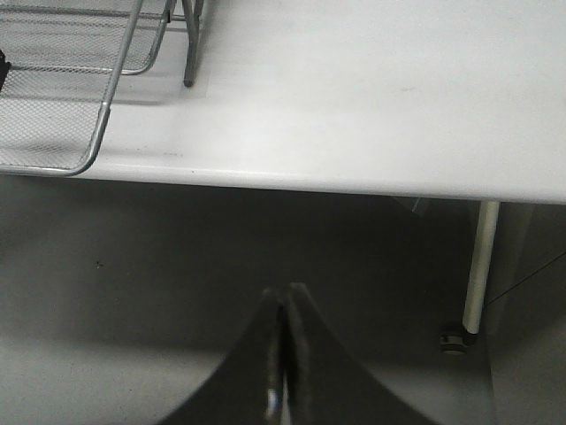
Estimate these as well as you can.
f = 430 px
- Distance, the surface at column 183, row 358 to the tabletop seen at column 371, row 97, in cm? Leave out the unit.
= 81.7
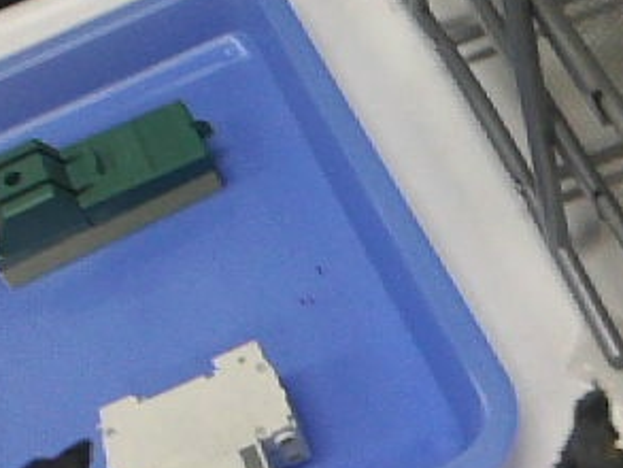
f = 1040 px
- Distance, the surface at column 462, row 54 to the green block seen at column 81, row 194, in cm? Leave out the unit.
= 20.7
